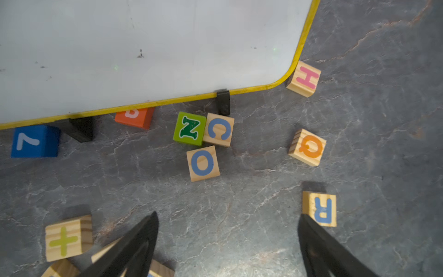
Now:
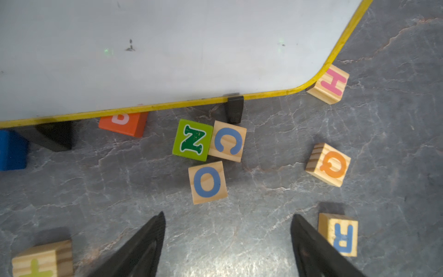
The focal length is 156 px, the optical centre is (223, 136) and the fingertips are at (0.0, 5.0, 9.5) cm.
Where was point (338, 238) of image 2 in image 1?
[318, 210]
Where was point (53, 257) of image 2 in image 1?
[78, 225]
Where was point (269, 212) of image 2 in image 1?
[257, 190]
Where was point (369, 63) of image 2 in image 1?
[340, 61]
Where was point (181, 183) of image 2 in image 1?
[181, 167]
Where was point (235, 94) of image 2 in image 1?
[223, 90]
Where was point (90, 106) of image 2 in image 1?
[109, 102]
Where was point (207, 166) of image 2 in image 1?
[202, 150]
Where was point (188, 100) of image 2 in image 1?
[185, 96]
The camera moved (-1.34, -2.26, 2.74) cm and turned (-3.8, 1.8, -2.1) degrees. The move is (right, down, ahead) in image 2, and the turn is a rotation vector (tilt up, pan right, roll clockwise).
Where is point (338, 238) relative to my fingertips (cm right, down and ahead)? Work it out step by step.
Same point in image 1: (318, 210)
Lens distortion: small
Without the rotation = (318, 210) rotated by (3.8, -1.8, 2.1) degrees = (306, 200)
Parallax in y = 200 − 238 = -38 px
Pixels from centre = 200 − 136 = 64 px
Depth = (focal length × move down − pixels from centre × move ahead) ÷ parallax = (156 × (-2.26) − 64 × 2.74) ÷ (-38) = (-352.56 − 175.36) ÷ (-38) = -527.92 ÷ (-38) = 13.9 cm
Right of the camera ≈ 10.3 cm
Down from the camera ≈ 8.6 cm
From the fingertips = (right, down, depth) − fingertips = (10.3, 8.6, 13.9) − (0.0, 5.0, 9.5) = (10.3, 3.6, 4.4) cm
If I closed now, would that point be between the fingertips? no
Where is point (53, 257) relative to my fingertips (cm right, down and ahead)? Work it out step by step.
Same point in image 1: (78, 225)
Lens distortion: small
Without the rotation = (78, 225) rotated by (3.8, -1.8, 2.1) degrees = (71, 209)
Parallax in y = 209 − 257 = -48 px
Pixels from centre = 209 − 136 = 73 px
Depth = (focal length × move down − pixels from centre × move ahead) ÷ parallax = (156 × (-2.26) − 73 × 2.74) ÷ (-48) = (-352.56 − 200.02) ÷ (-48) = -552.58 ÷ (-48) = 11.5 cm
Right of the camera ≈ -12.6 cm
Down from the camera ≈ 8.4 cm
From the fingertips = (right, down, depth) − fingertips = (-12.6, 8.4, 11.5) − (0.0, 5.0, 9.5) = (-12.6, 3.4, 2.0) cm
If I closed now, would that point be between the fingertips? no
